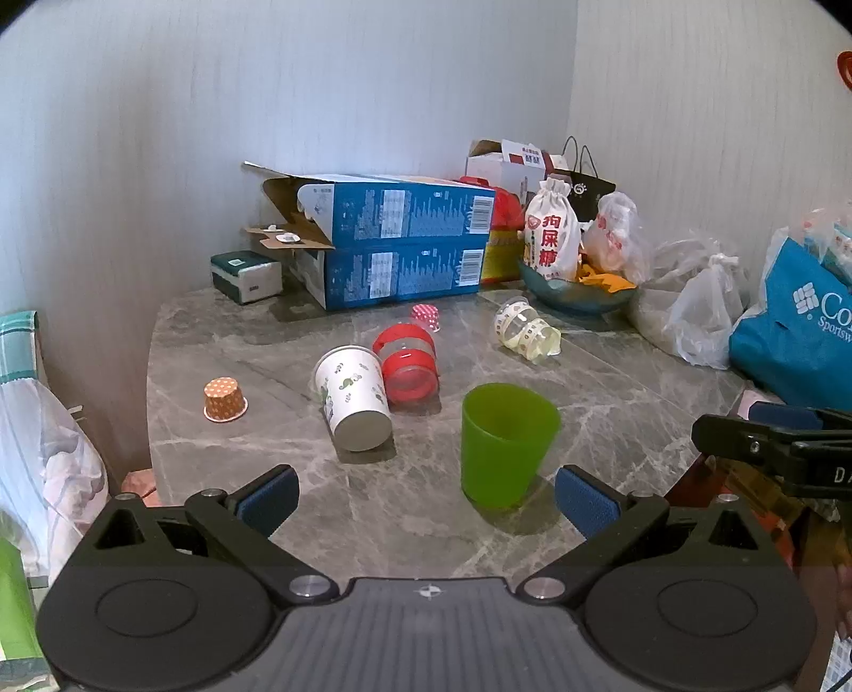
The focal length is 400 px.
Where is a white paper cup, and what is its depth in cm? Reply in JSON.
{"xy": [352, 397], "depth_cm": 32.7}
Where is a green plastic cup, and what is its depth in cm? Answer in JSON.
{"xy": [505, 445], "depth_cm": 25.8}
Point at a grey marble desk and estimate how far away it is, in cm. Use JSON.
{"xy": [613, 421], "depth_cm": 41.9}
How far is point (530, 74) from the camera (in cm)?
83.7
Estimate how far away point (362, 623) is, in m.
0.051
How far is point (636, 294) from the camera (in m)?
0.656
